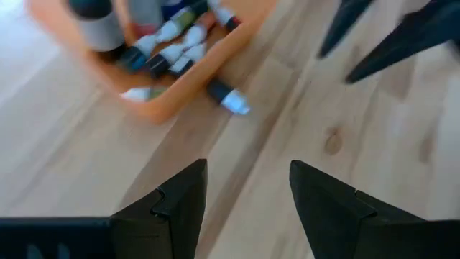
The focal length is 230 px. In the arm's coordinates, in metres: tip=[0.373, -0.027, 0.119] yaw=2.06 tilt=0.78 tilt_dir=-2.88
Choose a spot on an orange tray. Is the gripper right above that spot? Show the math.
Orange tray: pixel (50, 11)
Where the gripper would land: (217, 201)
Offset right in the image ≈ -0.142 m
Offset up in the image ≈ 0.128 m
Image right, in the arm's axes = (cos(yaw), sin(yaw)) = (cos(2.06), sin(2.06)) = (-0.470, 0.883)
Image up, in the arm's axes = (-sin(yaw), cos(yaw)) = (-0.883, -0.470)
Move = offset right × image right + offset up × image up = -0.142 × (-0.470, 0.883) + 0.128 × (-0.883, -0.470) = (-0.046, -0.186) m
Goal = tip + move = (0.373, -0.027) + (-0.046, -0.186) = (0.327, -0.213) m
Distance to move = √((-0.046)² + (-0.186)²) = 0.192 m
Lined up (within 0.02 m)? 0.192 ≥ 0.02, so no
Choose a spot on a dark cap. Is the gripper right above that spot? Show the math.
Dark cap: pixel (159, 65)
Where the gripper would land: (217, 201)
Offset right in the image ≈ -0.064 m
Offset up in the image ≈ 0.121 m
Image right, in the arm's axes = (cos(yaw), sin(yaw)) = (cos(2.06), sin(2.06)) = (-0.470, 0.883)
Image up, in the arm's axes = (-sin(yaw), cos(yaw)) = (-0.883, -0.470)
Move = offset right × image right + offset up × image up = -0.064 × (-0.470, 0.883) + 0.121 × (-0.883, -0.470) = (-0.077, -0.113) m
Goal = tip + move = (0.373, -0.027) + (-0.077, -0.113) = (0.296, -0.140) m
Distance to move = √((-0.077)² + (-0.113)²) = 0.137 m
Lined up (within 0.02 m)? 0.137 ≥ 0.02, so no
